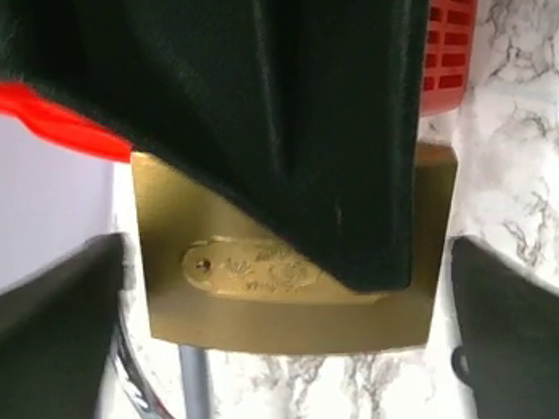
**Check if pixel (395, 10) is closer to camera than pixel (82, 275).**
Yes

**Answer this for the image: pixel (44, 172) closer to the camera than pixel (24, 328)?**
No

**Distance of pixel (320, 254) from the lens? Tell me briefly.**
4.8 in.

